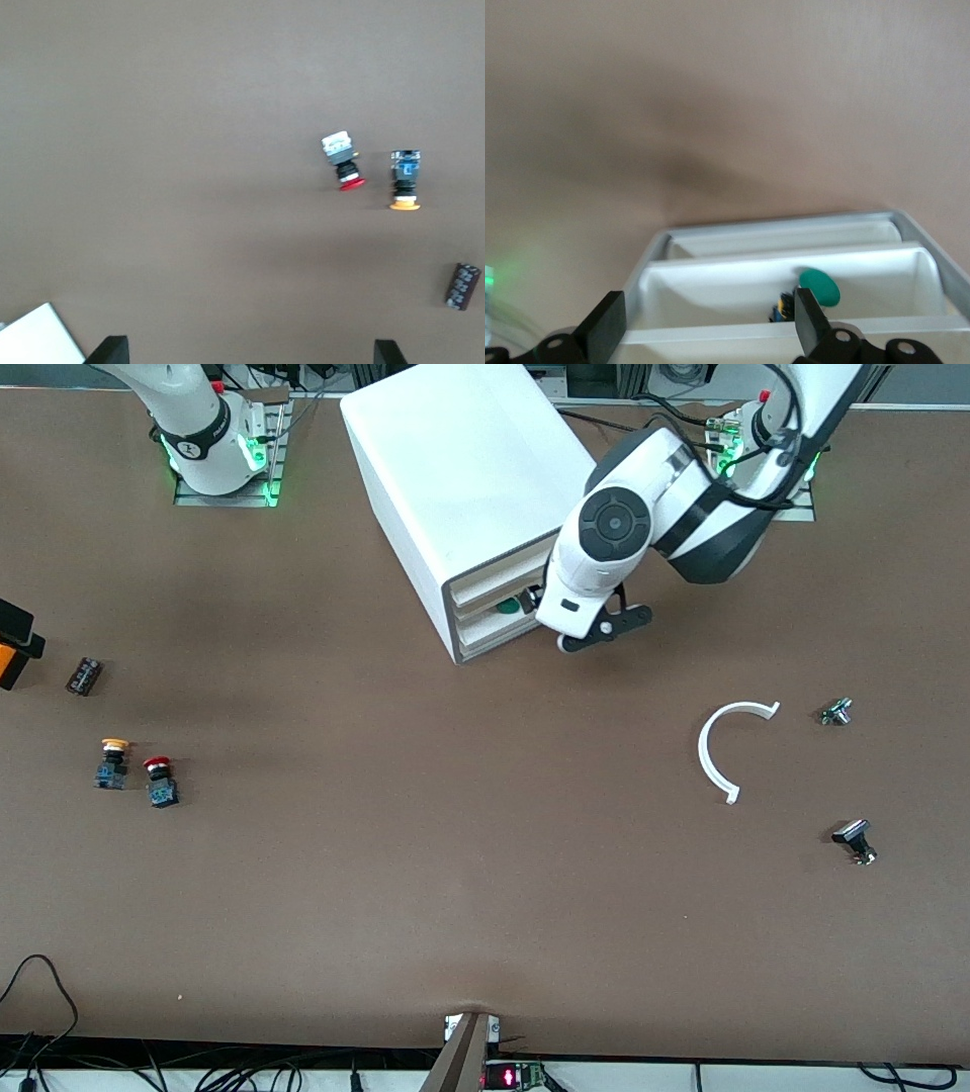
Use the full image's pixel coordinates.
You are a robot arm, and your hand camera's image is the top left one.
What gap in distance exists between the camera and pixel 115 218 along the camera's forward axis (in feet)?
2.130

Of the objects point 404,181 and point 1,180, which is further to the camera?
point 1,180

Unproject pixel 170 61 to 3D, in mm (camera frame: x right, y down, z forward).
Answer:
(-100, -169, 600)

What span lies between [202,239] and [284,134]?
198 millimetres

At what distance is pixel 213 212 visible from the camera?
61.9 cm

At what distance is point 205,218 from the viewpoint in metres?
0.623

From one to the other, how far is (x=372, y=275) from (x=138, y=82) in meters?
0.437

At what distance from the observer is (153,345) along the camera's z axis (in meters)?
0.669

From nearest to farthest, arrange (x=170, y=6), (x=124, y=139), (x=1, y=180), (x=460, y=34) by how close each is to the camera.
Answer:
(x=460, y=34) < (x=170, y=6) < (x=124, y=139) < (x=1, y=180)

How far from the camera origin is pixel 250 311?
0.631 m

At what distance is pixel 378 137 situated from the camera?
561 millimetres

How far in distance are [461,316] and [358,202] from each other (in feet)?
0.752

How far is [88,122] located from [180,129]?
138 millimetres

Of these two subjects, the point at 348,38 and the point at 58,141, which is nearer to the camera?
the point at 348,38

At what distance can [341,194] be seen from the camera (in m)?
0.581

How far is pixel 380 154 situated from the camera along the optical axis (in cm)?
56.3

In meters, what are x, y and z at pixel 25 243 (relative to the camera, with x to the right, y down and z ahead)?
(-0.339, 0.096, 0.683)
